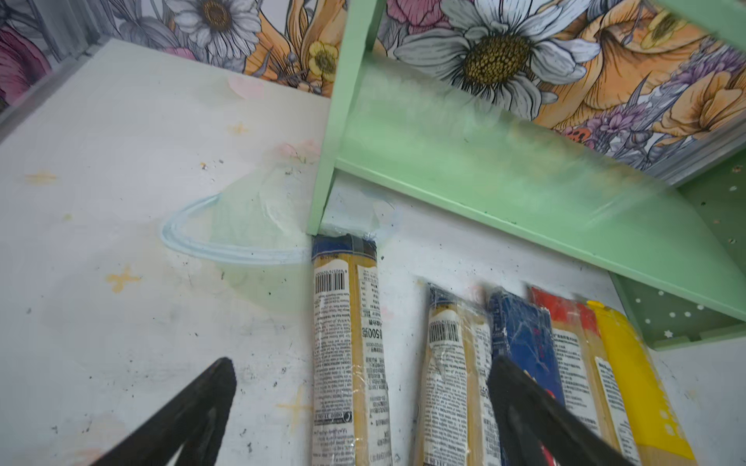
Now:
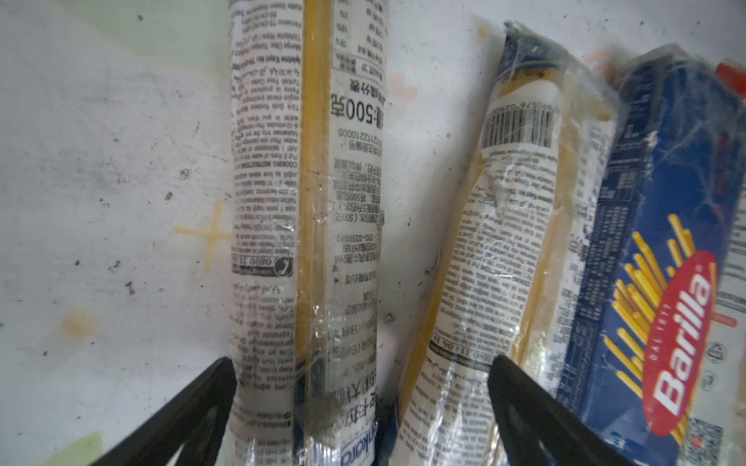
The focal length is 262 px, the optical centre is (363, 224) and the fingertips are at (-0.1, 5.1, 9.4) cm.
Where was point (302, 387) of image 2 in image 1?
out of view
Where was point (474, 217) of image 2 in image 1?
[431, 381]
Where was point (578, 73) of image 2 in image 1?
[462, 304]
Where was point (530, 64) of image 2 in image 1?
[441, 301]
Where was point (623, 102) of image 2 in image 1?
[489, 313]
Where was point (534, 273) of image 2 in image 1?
[467, 410]
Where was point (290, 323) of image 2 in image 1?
[353, 451]
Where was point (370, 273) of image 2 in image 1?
[386, 420]
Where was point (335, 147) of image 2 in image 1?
[365, 351]
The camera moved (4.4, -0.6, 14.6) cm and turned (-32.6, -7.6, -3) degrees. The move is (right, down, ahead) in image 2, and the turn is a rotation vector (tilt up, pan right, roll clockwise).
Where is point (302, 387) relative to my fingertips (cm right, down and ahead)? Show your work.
Same point in image 1: out of view, so can't triangulate
Estimated depth ≈ 10.0 cm
Right of the camera ≈ -2.3 cm
Down from the camera ≈ 5.8 cm
From the fingertips = (right, down, depth) − fingertips = (-2.3, 5.8, 10.0) − (-0.1, 5.1, 9.4) = (-2.2, 0.7, 0.6) cm
Between the fingers? maybe
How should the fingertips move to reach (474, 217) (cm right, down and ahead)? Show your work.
Same point in image 1: (431, 381)
Lens distortion: small, but non-square pixels can throw off triangulation
Estimated depth ≈ 11.7 cm
Right of the camera = (x − centre x) × depth ÷ focal length = (474 − 363) × 11.7 ÷ 262 = 5.0 cm
Down from the camera = (y − centre y) × depth ÷ focal length = (217 − 224) × 11.7 ÷ 262 = -0.3 cm
From the fingertips = (right, down, depth) − fingertips = (5.0, -0.3, 11.7) − (-0.1, 5.1, 9.4) = (5.1, -5.4, 2.3) cm
Between the fingers? no
